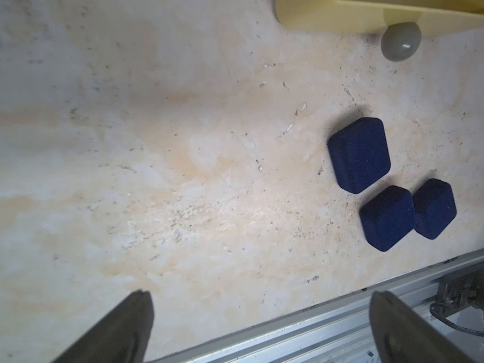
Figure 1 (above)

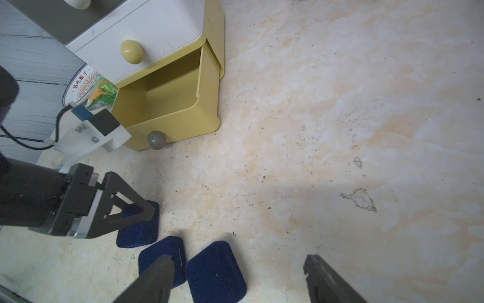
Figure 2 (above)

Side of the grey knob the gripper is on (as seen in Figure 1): left
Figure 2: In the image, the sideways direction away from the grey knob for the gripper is right.
